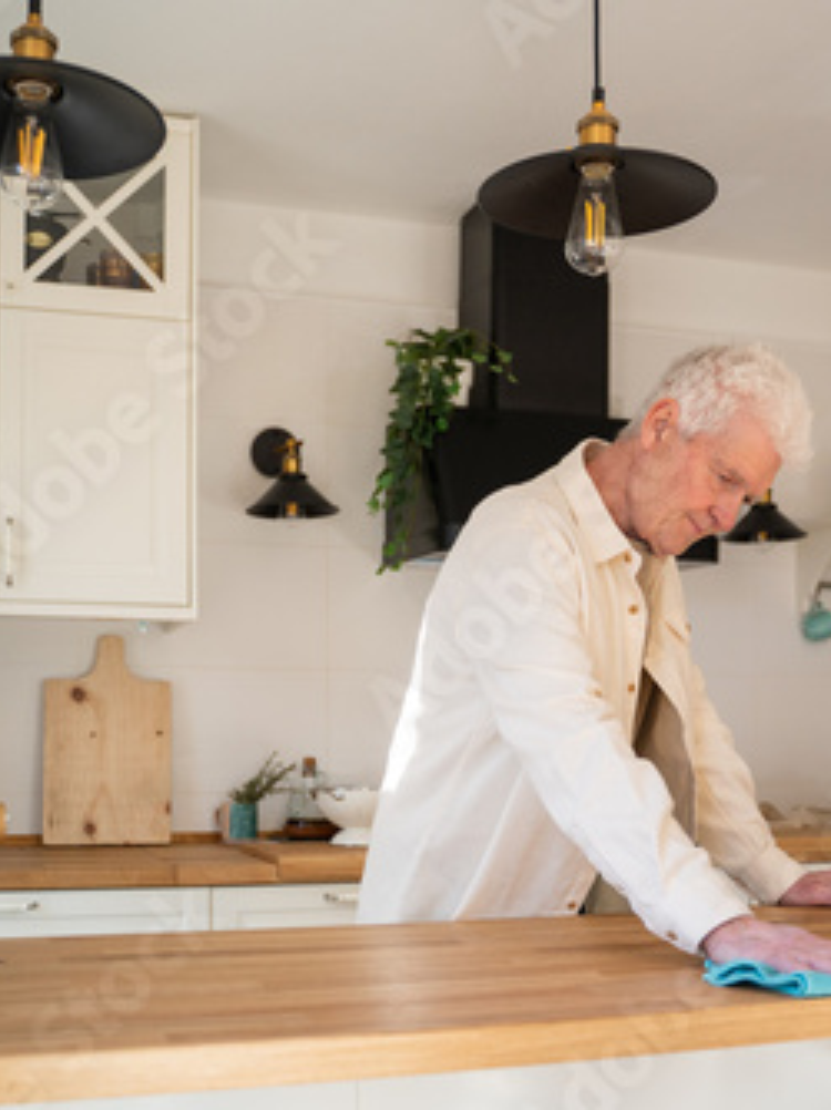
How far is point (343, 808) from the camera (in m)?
3.783
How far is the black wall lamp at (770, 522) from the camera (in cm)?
435.5
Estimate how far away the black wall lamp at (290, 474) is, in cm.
389.1
